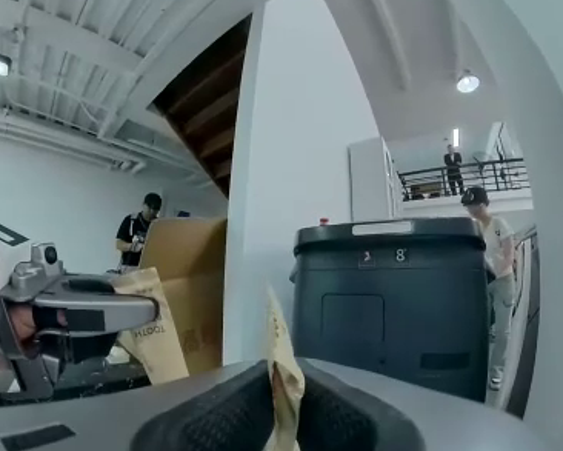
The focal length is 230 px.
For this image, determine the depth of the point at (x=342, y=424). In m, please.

The camera is 0.07 m from the point at (x=342, y=424).

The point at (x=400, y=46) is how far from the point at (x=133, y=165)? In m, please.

Around 3.77 m.

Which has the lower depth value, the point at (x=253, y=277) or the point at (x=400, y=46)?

The point at (x=253, y=277) sits closer.

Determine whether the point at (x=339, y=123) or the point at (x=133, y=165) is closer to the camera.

Going with the point at (x=339, y=123).

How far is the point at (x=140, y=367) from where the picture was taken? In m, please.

The depth is 0.63 m.

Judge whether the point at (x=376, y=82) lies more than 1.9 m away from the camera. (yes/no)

yes

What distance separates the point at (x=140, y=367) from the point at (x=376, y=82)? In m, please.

Close to 4.04 m.

